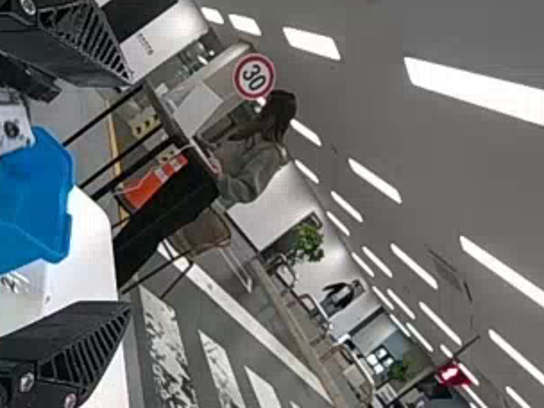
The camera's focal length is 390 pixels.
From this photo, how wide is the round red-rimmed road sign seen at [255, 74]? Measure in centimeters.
41.9
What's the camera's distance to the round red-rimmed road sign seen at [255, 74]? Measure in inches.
151.5
